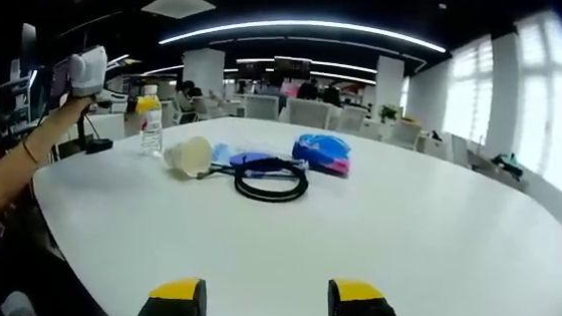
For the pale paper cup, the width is 8.9 cm.
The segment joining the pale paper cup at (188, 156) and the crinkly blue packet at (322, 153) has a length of 28.3 cm.
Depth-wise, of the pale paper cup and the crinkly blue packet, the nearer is the pale paper cup.
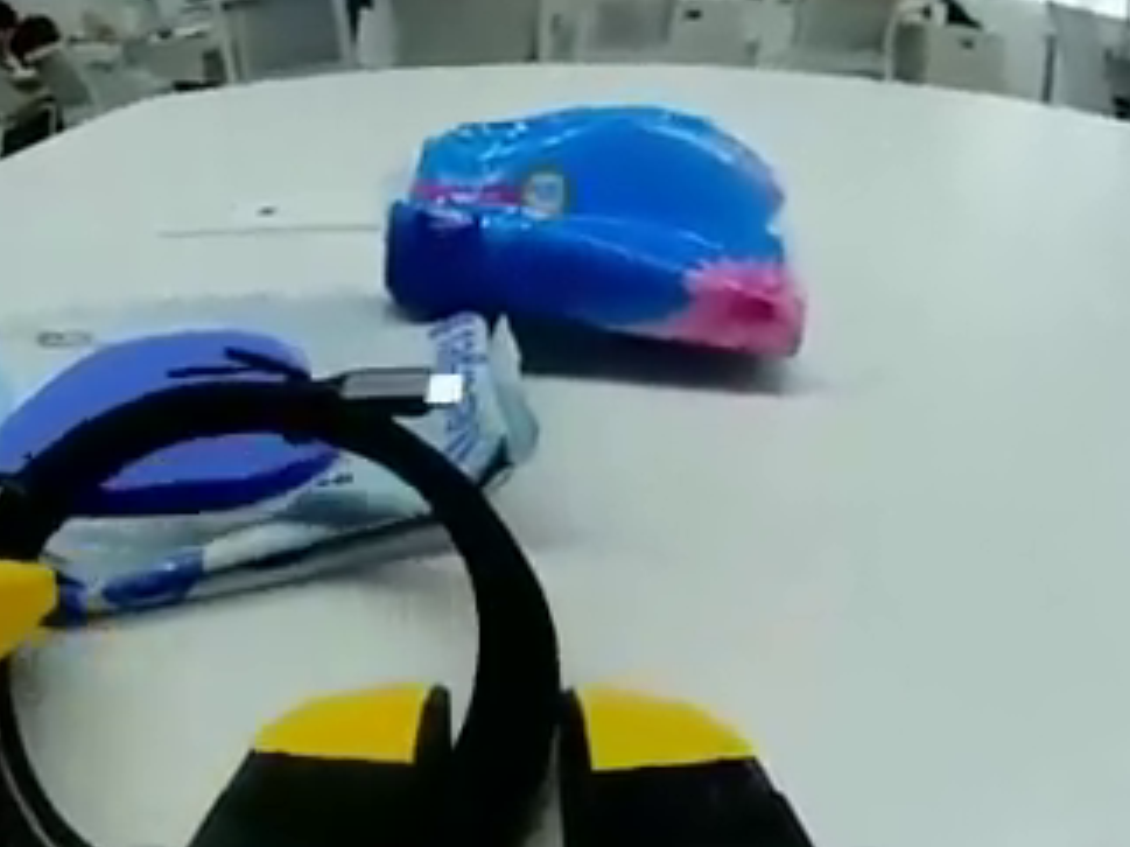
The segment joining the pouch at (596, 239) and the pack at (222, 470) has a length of 13.0 cm.
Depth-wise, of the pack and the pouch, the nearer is the pack.
